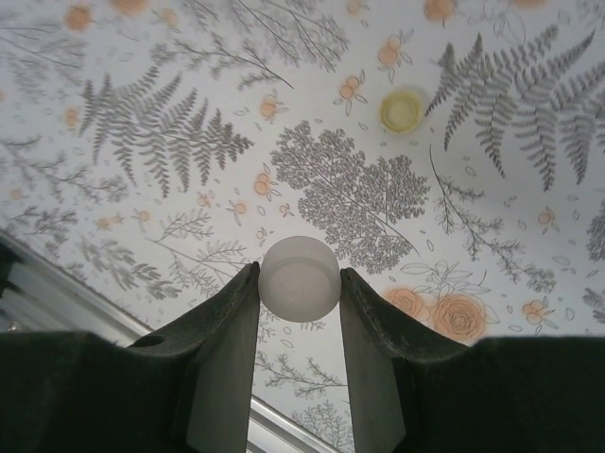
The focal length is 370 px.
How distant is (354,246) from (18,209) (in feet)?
1.037

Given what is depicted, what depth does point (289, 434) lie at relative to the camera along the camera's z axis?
0.318 m

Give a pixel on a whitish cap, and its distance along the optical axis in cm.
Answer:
(301, 276), 13.6 cm

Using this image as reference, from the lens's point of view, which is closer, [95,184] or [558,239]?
[558,239]

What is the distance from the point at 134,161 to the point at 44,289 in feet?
0.530

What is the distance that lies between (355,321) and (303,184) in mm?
194

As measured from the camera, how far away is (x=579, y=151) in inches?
9.59

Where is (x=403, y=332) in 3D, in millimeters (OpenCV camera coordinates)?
(22, 24, 81)

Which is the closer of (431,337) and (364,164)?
(431,337)

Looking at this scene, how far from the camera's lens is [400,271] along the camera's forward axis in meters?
0.279

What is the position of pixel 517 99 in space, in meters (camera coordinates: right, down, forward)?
(0.143, -0.084, 0.247)

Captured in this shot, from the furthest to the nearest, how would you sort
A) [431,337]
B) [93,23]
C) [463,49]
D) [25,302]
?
[25,302], [93,23], [463,49], [431,337]

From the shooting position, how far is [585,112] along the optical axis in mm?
240

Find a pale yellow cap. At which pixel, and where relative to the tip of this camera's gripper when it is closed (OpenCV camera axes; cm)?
[402, 110], offset (7.1, -10.0, 11.4)

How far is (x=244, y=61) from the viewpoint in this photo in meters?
0.283

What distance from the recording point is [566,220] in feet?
0.822

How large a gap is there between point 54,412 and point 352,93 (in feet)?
0.882

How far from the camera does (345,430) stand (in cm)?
30.6

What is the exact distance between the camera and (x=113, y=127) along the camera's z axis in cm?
31.5
